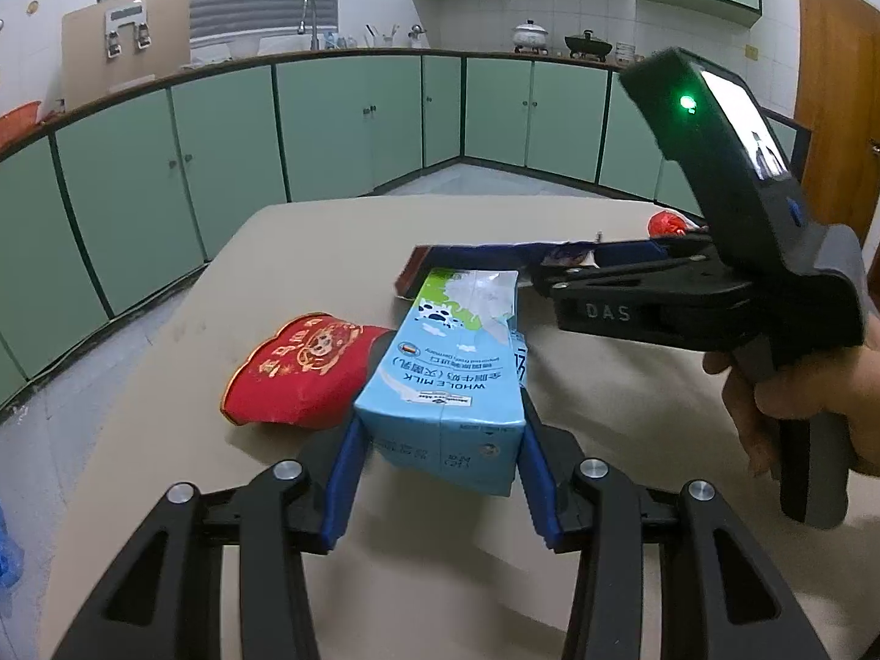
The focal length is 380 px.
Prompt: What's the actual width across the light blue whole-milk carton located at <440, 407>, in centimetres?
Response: Probably around 4.7 centimetres.

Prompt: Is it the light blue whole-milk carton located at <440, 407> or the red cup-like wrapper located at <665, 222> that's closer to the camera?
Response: The closer one is the light blue whole-milk carton.

